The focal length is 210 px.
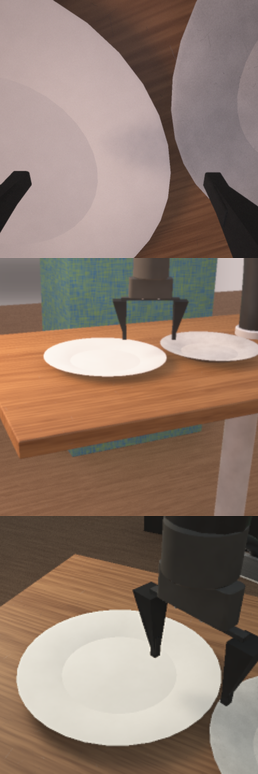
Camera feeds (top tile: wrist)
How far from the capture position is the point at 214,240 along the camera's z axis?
0.660 feet

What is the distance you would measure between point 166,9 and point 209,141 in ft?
0.297

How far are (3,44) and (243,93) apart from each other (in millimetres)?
156

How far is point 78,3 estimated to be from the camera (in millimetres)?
130

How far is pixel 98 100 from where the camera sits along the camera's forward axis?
14.1 cm

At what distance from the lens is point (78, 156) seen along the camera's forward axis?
0.165 metres

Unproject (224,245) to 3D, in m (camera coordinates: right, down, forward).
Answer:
(0.094, 0.114, 0.203)

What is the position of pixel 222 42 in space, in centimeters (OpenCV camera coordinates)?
(5.6, -5.2, 12.5)

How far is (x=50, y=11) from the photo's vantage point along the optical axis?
0.388 ft

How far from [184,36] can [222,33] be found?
0.081 ft

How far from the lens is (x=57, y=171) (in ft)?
0.558

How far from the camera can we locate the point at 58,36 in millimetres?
125

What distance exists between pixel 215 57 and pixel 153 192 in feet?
0.343

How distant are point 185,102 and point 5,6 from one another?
11.4 cm

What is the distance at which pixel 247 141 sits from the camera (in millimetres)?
157

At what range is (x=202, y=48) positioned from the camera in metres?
0.122

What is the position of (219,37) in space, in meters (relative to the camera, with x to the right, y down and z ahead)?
(0.053, -0.054, 0.122)
